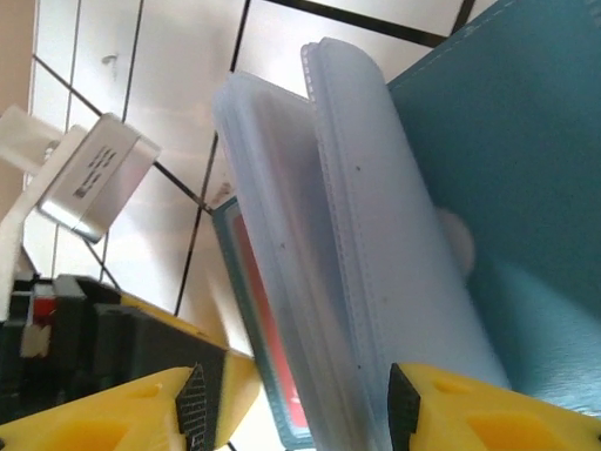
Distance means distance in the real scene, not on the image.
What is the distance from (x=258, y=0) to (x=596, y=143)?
13.9 cm

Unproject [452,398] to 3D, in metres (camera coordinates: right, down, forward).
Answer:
(0.024, 0.028, 0.075)

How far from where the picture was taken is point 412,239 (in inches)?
4.73

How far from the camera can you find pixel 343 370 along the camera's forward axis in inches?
3.80

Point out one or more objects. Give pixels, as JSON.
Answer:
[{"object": "clear plastic sleeves", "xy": [345, 237]}]

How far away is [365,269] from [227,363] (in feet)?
0.287

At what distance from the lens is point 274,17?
0.183 meters

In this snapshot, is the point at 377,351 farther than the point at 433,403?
Yes

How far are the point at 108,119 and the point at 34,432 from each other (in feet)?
0.396

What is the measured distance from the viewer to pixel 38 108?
16.39 inches

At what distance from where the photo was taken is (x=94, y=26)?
1.019ft

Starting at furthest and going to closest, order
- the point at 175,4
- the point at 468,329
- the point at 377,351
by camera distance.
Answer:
the point at 175,4, the point at 468,329, the point at 377,351

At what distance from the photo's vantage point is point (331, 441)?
0.315 feet

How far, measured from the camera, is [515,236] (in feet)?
0.406

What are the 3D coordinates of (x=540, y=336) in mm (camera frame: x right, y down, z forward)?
(62, 29, 121)

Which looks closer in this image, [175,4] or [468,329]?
[468,329]

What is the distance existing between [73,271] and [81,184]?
10.21 inches

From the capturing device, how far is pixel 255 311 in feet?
0.622
